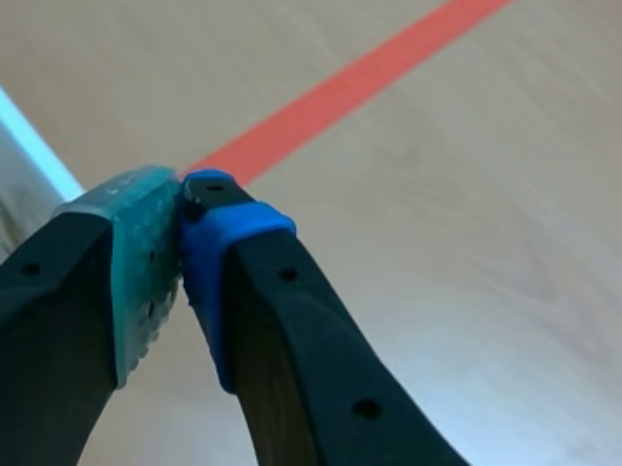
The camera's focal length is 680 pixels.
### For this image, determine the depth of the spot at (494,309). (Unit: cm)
29.3

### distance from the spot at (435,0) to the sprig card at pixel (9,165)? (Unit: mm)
267

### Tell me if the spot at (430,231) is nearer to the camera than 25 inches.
Yes

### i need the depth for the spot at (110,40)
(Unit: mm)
297

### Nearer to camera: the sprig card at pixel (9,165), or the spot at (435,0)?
sprig card at pixel (9,165)

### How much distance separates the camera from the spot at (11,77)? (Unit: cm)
27.5

